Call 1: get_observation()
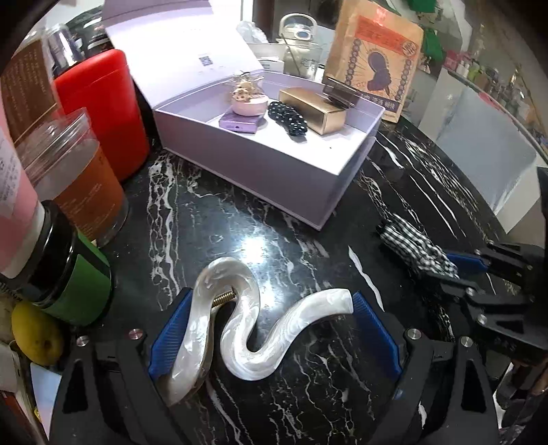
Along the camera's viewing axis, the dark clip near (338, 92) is 23.1 cm out.
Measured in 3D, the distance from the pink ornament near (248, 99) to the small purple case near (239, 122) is 3.3 cm.
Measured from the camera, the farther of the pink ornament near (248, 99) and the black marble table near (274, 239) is the pink ornament.
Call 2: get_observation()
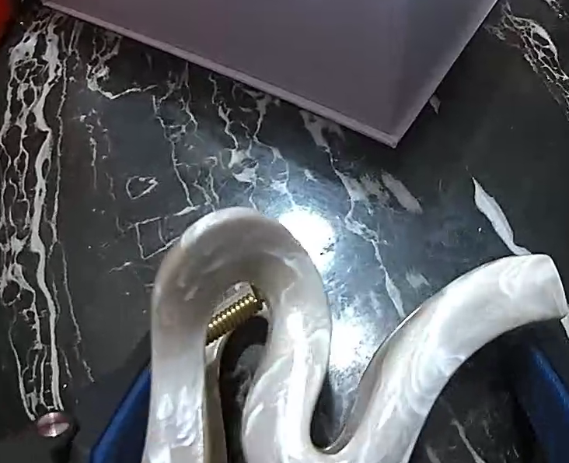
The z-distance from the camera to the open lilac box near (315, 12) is 12.8 cm.
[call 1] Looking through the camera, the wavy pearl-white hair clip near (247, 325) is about 9.4 cm away.
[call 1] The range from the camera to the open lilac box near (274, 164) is 15.3 cm.
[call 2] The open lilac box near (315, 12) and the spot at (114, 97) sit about 9.4 cm from each other.
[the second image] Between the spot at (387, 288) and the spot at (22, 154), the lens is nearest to the spot at (387, 288).
